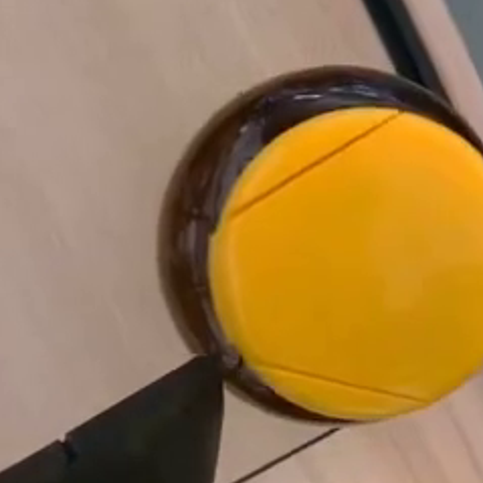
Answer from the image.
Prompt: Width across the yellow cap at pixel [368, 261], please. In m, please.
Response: 0.047 metres

